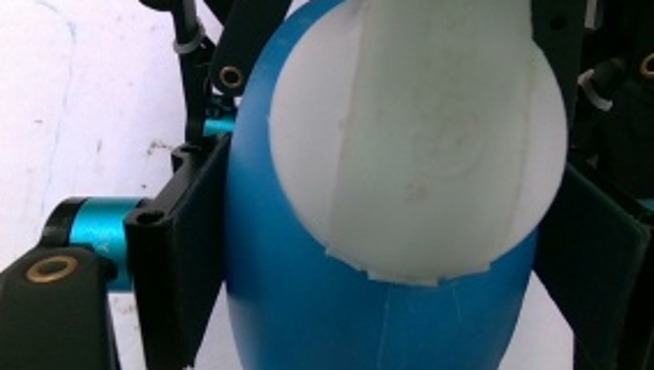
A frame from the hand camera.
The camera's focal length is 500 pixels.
Could you estimate how far the white cap located at column 421, row 114 is from the camera (cm)?

~6.6 centimeters.

Which is closer: the point at column 638, row 137, the point at column 470, row 42?

The point at column 470, row 42.

How far is the point at column 188, row 285 from me, looking through this camera (cm)?

~8.4 centimeters.

Which one is deeper in the image, the point at column 95, row 165 or the point at column 204, row 186?

The point at column 95, row 165.

Depth of the point at column 500, row 139 from the viewer (cm)?

~6.7 centimeters.

